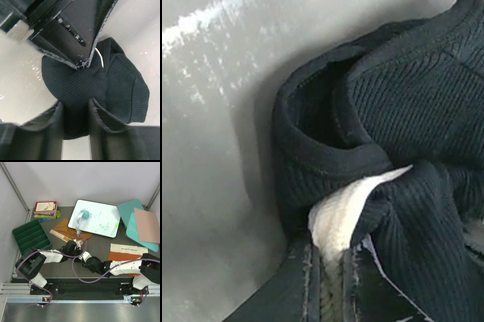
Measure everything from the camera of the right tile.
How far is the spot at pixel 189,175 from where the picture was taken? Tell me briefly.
I'd estimate 12.3 cm.
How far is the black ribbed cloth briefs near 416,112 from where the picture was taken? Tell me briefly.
I'd estimate 15.5 cm.
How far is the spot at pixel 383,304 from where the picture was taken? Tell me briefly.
I'd estimate 9.0 cm.
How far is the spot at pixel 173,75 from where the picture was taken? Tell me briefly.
I'd estimate 11.3 cm.
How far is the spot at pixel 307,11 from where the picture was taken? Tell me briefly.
I'd estimate 13.2 cm.
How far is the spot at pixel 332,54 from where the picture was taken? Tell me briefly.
I'd estimate 13.4 cm.
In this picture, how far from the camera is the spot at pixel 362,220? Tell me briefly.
That's 13.5 cm.
